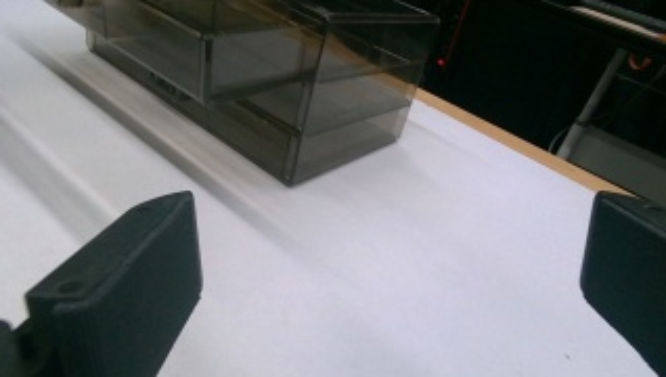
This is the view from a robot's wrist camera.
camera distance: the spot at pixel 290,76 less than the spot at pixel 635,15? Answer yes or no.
Yes
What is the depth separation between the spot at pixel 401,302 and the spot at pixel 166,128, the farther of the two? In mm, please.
86
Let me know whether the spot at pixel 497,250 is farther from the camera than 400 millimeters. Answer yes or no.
No
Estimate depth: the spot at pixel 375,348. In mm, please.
195
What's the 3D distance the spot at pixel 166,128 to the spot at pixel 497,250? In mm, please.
229
